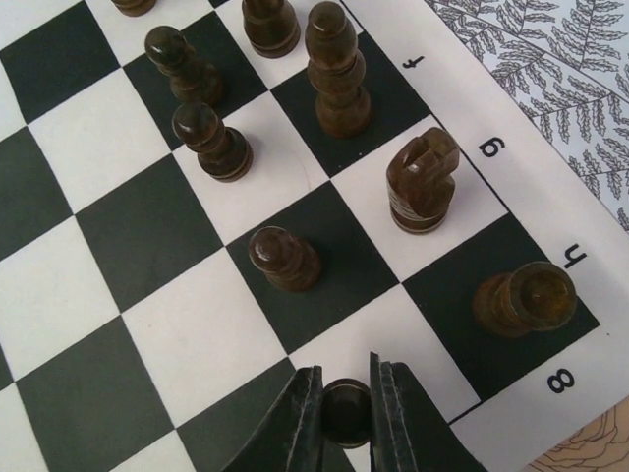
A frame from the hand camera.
Measure the surface at <201, 219> to the surface at <526, 71>, straight line. 10.9 centimeters
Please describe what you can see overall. I'm looking down at part of a chessboard with dark and white squares and several dark brown chess pieces on it. My dark gripper fingers reach in at the bottom, with a piece between them. Beyond the board's edge there is a surface with a leafy line-drawn pattern.
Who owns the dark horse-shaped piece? Can't tell from the photo.
Now find how far the surface at <236, 199> is from the board @ <123, 226>. 3.7 centimeters
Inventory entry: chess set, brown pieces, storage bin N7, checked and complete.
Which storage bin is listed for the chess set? Bin N7.
How much distance separates the camera from the surface at <201, 219>? 13.1 centimeters
How far away does the board @ <123, 226> sit from the point where this was shot? 13.6 centimeters
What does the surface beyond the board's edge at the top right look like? White with a dark leafy pattern.
